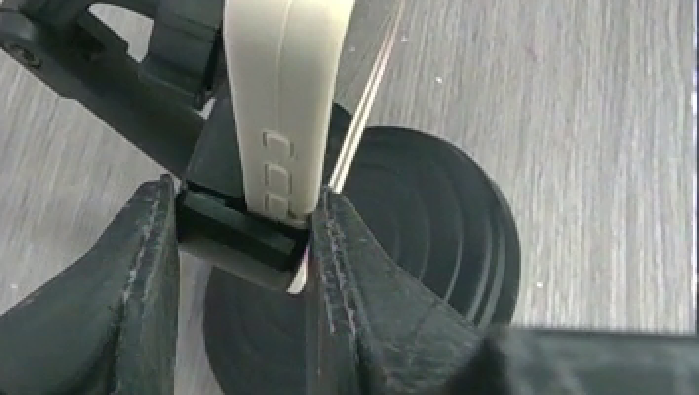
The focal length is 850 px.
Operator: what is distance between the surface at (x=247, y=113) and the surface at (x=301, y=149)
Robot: I get 0.010m.
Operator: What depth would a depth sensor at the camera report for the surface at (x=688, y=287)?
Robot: 0.344m from the camera.
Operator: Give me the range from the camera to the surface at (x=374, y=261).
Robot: Depth: 0.109m.
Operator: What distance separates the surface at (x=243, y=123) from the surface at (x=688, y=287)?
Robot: ~0.276m
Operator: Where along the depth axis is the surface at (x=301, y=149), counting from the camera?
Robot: Roughly 0.114m from the viewpoint.
